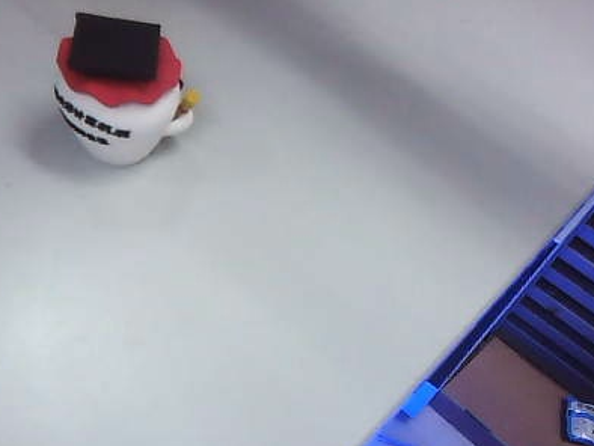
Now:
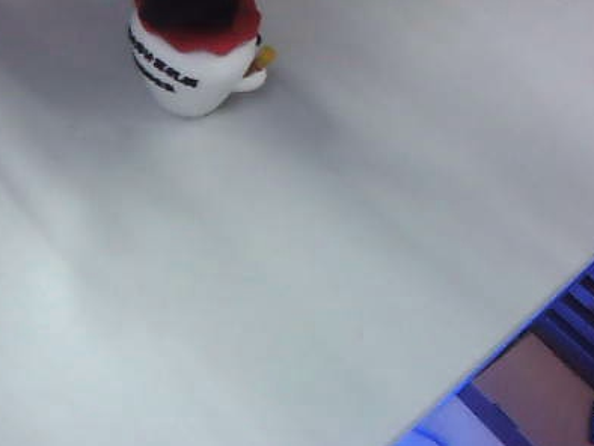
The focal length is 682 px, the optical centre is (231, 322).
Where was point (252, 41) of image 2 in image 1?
[176, 87]
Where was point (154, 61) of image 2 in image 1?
[85, 118]
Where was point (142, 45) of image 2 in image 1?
[71, 105]
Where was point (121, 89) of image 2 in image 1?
[55, 143]
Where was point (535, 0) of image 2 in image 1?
[453, 25]
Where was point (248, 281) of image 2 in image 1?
[192, 321]
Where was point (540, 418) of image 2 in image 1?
[512, 420]
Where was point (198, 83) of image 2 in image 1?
[130, 134]
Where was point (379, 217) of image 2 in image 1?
[316, 247]
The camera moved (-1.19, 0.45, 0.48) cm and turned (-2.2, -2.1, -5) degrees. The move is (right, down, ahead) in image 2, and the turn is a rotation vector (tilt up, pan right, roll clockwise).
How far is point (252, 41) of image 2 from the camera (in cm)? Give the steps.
Same point in image 1: (176, 87)
Lens distortion: small
Without the rotation = (176, 87) rotated by (2.2, 2.1, 5) degrees = (223, 55)
Shift in x = 223 - 252 = -29 px
Pixels from centre = 223 - 231 = -8 px
Depth = (focal length * move right - pixels from centre * move ahead) / shift = (682 * (-1.19) - (-8) * 0.48) / (-29) = (-811.58 - (-3.84)) / (-29) = -807.74 / (-29) = 27.9 cm
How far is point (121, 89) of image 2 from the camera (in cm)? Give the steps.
Same point in image 1: (55, 143)
Lens distortion: small
Without the rotation = (55, 143) rotated by (2.2, 2.1, 5) degrees = (97, 103)
Shift in x = 97 - 121 = -24 px
Pixels from centre = 97 - 231 = -134 px
Depth = (focal length * move right - pixels from centre * move ahead) / shift = (682 * (-1.19) - (-134) * 0.48) / (-24) = (-811.58 - (-64.32)) / (-24) = -747.26 / (-24) = 31.1 cm
